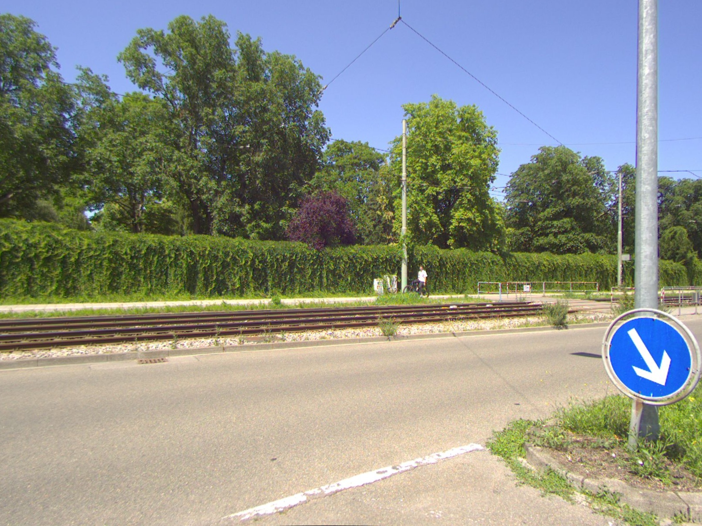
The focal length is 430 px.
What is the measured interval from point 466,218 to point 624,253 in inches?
786

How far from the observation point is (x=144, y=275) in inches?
743

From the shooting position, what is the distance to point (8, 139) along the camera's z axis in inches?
798

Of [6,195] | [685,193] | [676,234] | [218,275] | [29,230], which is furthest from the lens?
[685,193]

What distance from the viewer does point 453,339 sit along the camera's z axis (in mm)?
9948

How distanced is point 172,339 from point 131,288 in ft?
38.8

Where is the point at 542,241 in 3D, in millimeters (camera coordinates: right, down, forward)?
(19697, -2141, 45525)

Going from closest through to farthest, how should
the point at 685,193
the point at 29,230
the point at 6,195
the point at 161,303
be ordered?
the point at 161,303 → the point at 29,230 → the point at 6,195 → the point at 685,193

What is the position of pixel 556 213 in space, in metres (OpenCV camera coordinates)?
(21.59, -4.97, 46.48)

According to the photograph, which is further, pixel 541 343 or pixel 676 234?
pixel 676 234

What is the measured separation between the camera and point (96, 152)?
22627 mm

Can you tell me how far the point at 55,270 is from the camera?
16.9m

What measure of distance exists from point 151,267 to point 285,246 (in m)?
6.78

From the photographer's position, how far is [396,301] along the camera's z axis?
66.4 ft

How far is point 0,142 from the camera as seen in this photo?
2188 centimetres

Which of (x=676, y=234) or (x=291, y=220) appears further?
(x=676, y=234)

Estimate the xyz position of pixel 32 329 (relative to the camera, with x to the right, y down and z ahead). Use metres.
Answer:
(-7.88, 1.59, 10.32)

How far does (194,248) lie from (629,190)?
39079 mm

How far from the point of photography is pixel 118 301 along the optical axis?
16632 mm

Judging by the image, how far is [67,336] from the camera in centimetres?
966

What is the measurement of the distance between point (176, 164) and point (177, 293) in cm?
965

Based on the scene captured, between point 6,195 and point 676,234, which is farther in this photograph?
point 676,234

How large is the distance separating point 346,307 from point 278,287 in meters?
6.11
